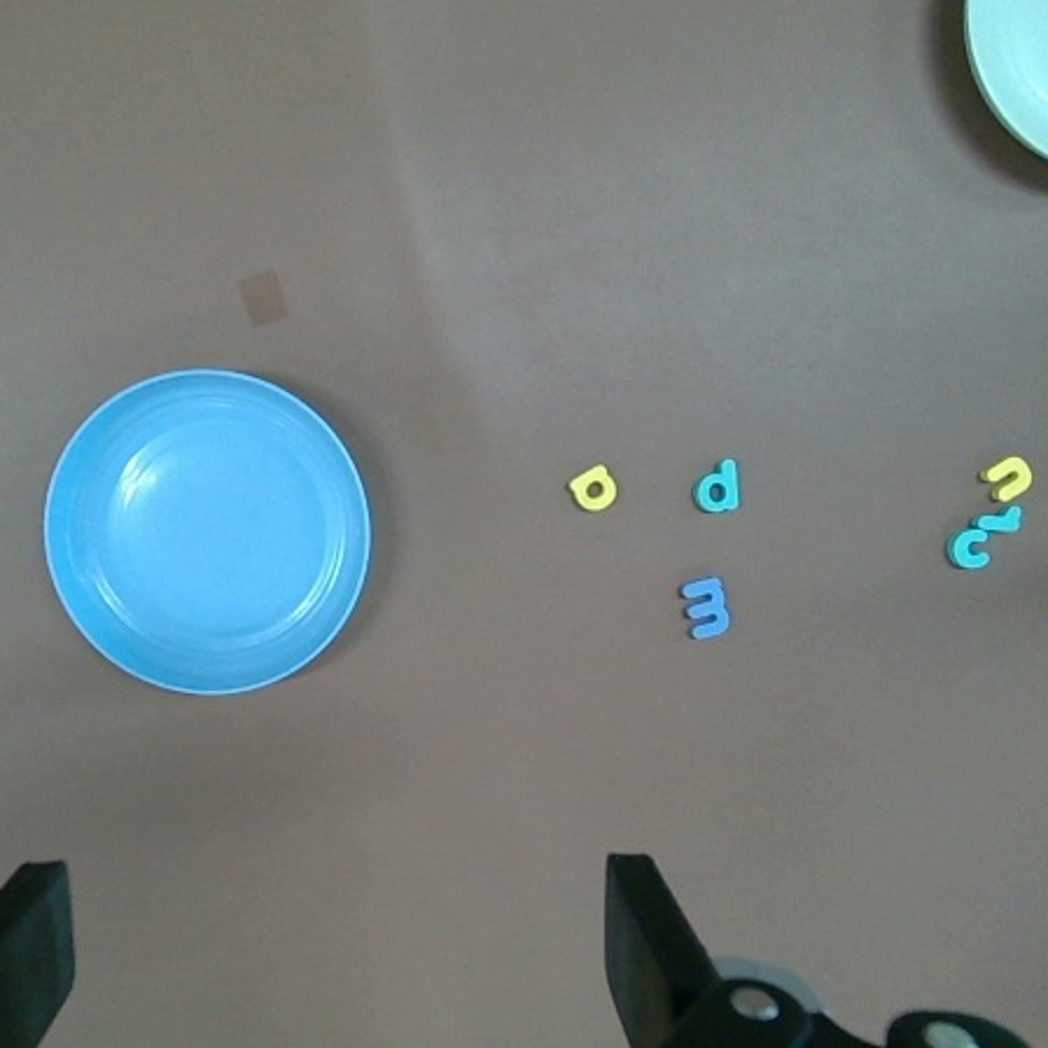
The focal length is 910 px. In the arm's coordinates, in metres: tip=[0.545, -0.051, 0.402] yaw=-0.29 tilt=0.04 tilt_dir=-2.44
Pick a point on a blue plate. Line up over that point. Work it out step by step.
Blue plate: pixel (208, 521)
Where the gripper would land: (398, 552)
Gap right in the image ≈ -0.118 m
Gap up in the image ≈ 0.021 m
Image right, in the arm's axes = (cos(yaw), sin(yaw)) = (cos(-0.29), sin(-0.29)) = (0.958, -0.286)
Image up, in the arm's axes = (-sin(yaw), cos(yaw)) = (0.286, 0.958)
Move = gap right * image right + gap up * image up = -0.118 * (0.958, -0.286) + 0.021 * (0.286, 0.958) = (-0.107, 0.054) m
New position = tip + move = (0.545, -0.051) + (-0.107, 0.054) = (0.438, 0.003) m
Distance to move = sqrt((-0.107)^2 + 0.054^2) = 0.120 m
Already lined up (within 0.02 m)? 0.120 >= 0.02, so no
